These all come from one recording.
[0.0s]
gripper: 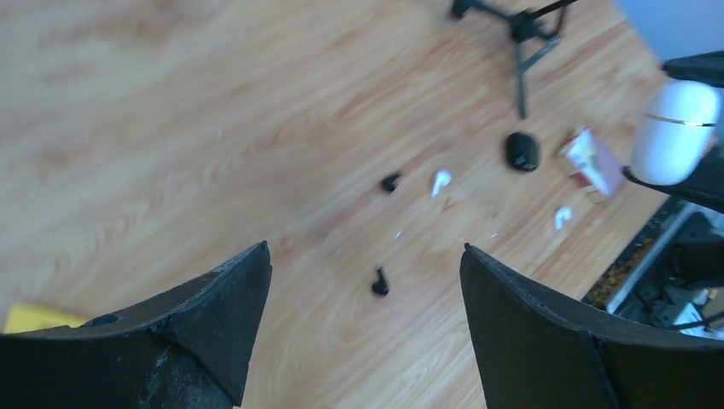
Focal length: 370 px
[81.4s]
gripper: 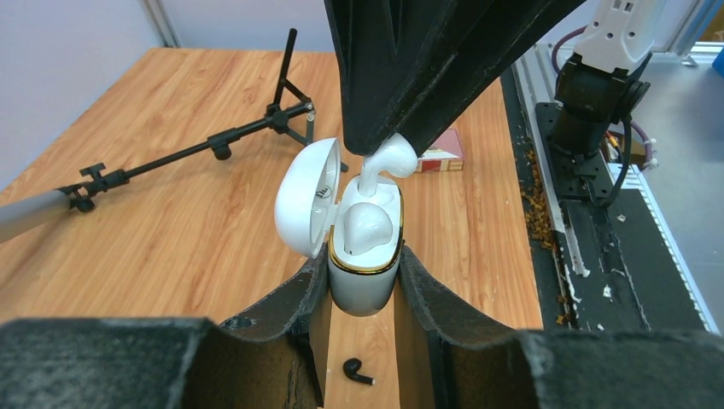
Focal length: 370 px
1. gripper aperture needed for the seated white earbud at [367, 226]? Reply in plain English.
The seated white earbud at [367, 226] is approximately 0.6 inches in width.
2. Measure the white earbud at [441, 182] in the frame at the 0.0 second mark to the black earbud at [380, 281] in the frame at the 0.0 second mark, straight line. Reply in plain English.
distance from the white earbud at [441, 182] in the frame at the 0.0 second mark to the black earbud at [380, 281] in the frame at the 0.0 second mark is roughly 5.6 inches
